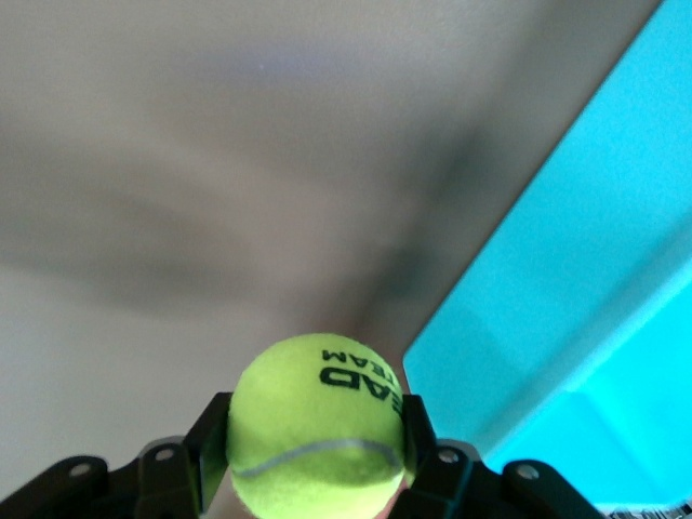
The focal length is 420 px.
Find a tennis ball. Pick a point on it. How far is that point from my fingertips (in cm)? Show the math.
Where the fingertips would meet: at (321, 413), depth ≈ 16.4 cm
Tennis ball: at (318, 425), depth ≈ 12.4 cm
Forward = object depth - fingertip depth = 12.4 - 16.4 = -4.0 cm
Right of the fingertips ≈ 0.2 cm
Down from the fingertips ≈ -1.1 cm
Total distance = √(forward² + right² + down²) = √((-4.0)² + 0.2² + (-1.1)²) = 4.2 cm
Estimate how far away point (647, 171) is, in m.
0.146
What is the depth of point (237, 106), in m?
0.159
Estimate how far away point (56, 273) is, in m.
0.191
